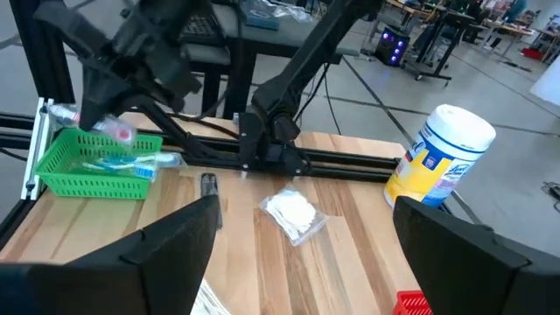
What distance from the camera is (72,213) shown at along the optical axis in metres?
0.41

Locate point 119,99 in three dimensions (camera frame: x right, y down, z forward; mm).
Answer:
(-189, -70, 332)

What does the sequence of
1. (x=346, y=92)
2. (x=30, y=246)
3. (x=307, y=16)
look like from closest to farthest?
(x=30, y=246) < (x=307, y=16) < (x=346, y=92)

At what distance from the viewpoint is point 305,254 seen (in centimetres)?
45.2

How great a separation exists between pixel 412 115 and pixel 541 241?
1732 mm

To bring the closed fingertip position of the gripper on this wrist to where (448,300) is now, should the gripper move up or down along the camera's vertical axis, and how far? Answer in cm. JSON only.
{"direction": "down", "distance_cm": 2.0}

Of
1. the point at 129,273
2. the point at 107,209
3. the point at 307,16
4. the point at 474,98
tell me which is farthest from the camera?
the point at 474,98

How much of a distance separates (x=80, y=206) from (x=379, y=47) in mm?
5182

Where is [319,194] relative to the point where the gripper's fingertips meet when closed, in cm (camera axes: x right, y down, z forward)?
(6.9, 5.4, 46.1)

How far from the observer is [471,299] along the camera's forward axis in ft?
0.23

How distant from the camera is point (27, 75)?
211.4cm

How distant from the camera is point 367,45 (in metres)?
5.07

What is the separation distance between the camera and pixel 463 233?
0.07 m

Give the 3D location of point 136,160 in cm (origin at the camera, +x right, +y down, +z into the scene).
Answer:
(-22.4, 0.3, 44.3)

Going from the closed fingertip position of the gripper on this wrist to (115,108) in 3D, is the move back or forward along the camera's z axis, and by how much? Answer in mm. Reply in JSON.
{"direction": "forward", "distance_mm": 225}

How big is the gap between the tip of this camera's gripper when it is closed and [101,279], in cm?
7.4

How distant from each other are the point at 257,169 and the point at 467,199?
2297 mm

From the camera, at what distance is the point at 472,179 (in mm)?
2493

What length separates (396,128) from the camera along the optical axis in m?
2.98

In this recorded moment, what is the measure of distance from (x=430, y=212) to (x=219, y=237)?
0.39 m

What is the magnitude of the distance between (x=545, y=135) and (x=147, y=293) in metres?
5.31

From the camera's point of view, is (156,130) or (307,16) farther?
(307,16)

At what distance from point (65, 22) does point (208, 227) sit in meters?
0.27

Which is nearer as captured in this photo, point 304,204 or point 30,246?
point 30,246

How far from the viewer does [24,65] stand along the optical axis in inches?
87.30

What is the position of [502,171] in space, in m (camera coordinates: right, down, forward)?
(2.188, 0.122, 2.767)

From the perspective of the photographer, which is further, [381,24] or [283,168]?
[381,24]
